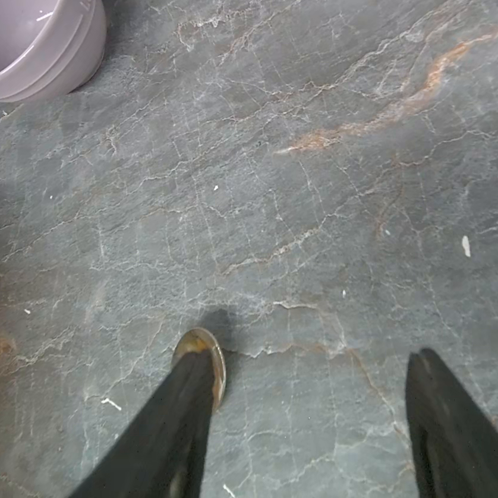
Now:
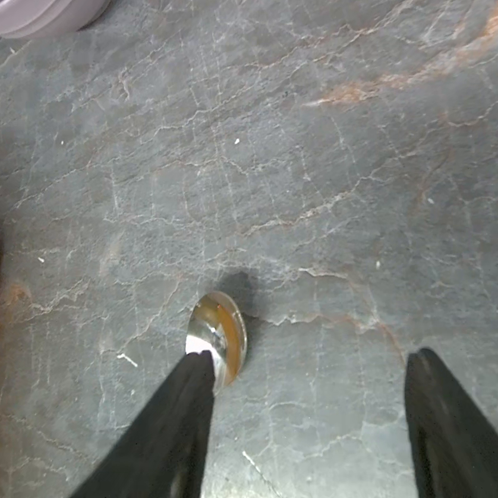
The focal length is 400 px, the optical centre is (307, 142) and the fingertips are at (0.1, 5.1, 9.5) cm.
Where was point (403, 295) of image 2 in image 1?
[367, 319]
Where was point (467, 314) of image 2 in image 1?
[423, 332]
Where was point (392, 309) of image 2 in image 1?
[358, 333]
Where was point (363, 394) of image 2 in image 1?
[334, 417]
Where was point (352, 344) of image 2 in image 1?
[323, 370]
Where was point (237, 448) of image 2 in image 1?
[218, 482]
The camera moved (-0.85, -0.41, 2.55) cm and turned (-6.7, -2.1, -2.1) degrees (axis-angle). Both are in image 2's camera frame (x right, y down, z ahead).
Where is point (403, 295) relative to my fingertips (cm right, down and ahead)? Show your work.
Same point in image 1: (367, 319)
Lens distortion: small
With the camera's turn undone = (367, 319) rotated by (6.7, 2.1, 2.1) degrees = (374, 269)
Disparity in x = 374 - 403 = -29 px
Pixels from centre = 374 - 307 = 67 px
Depth = (focal length * move right - pixels from centre * move ahead) / disparity = (400 * (-0.85) - 67 * 2.55) / (-29) = (-340 - 170.85) / (-29) = -510.85 / (-29) = 17.6 cm
Right of the camera: about 4.2 cm
Down from the camera: about 6.3 cm
From the fingertips = (right, down, depth) - fingertips = (4.2, 6.3, 17.6) - (0.1, 5.1, 9.5) = (4.1, 1.2, 8.1) cm
Would the fingertips close on that exact spot? no
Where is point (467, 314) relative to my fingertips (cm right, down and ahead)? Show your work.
Same point in image 1: (423, 332)
Lens distortion: small
With the camera's turn undone = (423, 332) rotated by (6.7, 2.1, 2.1) degrees = (427, 283)
Disparity in x = 427 - 467 = -40 px
Pixels from centre = 427 - 307 = 120 px
Depth = (focal length * move right - pixels from centre * move ahead) / disparity = (400 * (-0.85) - 120 * 2.55) / (-40) = (-340 - 306) / (-40) = -646 / (-40) = 16.1 cm
Right of the camera: about 6.4 cm
Down from the camera: about 6.5 cm
From the fingertips = (right, down, depth) - fingertips = (6.4, 6.5, 16.1) - (0.1, 5.1, 9.5) = (6.3, 1.4, 6.6) cm
Would the fingertips close on that exact spot? no
